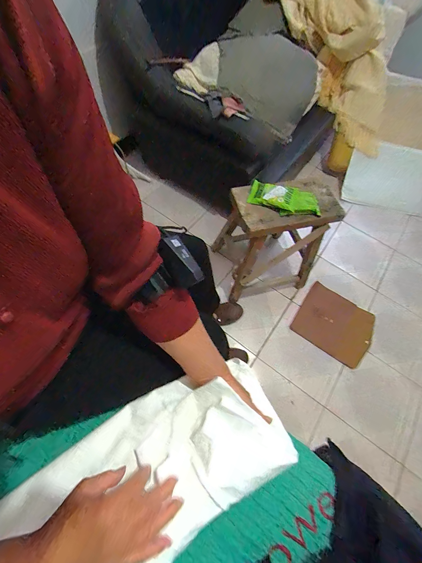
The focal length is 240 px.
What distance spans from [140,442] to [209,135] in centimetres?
109.5

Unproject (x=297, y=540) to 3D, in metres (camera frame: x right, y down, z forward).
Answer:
(0.127, 0.380, 0.357)

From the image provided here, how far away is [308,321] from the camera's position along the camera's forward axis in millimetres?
1076

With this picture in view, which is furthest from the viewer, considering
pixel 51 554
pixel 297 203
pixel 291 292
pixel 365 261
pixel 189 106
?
pixel 365 261

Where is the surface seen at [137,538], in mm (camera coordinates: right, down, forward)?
(-85, 298, 282)

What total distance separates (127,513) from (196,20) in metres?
1.532

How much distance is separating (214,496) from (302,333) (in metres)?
0.811

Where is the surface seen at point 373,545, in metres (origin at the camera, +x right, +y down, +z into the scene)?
(0.232, 0.376, 0.347)

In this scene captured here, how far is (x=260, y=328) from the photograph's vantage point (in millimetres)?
1040

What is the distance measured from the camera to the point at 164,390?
1.364 ft

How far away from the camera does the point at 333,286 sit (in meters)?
1.175

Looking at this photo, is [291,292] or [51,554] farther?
[291,292]

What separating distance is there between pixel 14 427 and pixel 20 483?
0.260ft

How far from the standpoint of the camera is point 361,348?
101.8 cm

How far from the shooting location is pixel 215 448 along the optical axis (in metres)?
0.358

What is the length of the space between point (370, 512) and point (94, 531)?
400mm

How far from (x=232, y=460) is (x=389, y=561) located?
0.246 meters

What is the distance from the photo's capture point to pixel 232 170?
1.038 m

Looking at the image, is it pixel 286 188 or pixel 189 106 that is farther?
pixel 189 106

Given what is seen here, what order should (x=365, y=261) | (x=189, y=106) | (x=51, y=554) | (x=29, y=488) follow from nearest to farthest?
1. (x=51, y=554)
2. (x=29, y=488)
3. (x=189, y=106)
4. (x=365, y=261)

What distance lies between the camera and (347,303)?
113.7 cm

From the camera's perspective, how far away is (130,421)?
398 millimetres

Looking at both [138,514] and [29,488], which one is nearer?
[138,514]
